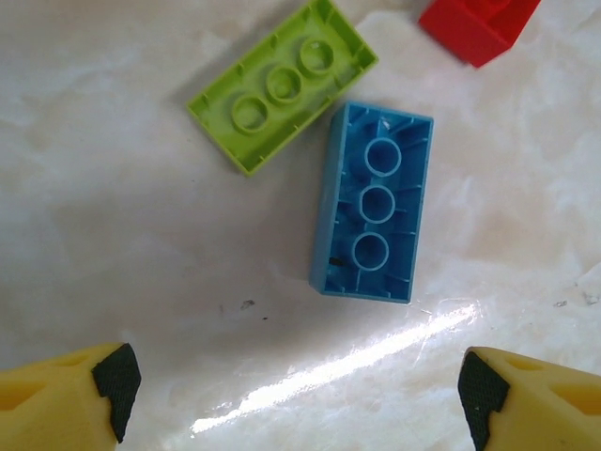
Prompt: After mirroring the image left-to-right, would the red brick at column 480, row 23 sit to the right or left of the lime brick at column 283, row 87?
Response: Left

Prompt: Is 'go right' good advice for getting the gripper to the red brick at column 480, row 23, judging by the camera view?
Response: Yes

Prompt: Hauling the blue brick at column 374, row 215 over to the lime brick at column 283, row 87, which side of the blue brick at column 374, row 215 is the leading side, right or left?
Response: Left

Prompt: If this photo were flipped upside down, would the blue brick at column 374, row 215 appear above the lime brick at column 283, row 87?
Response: Yes

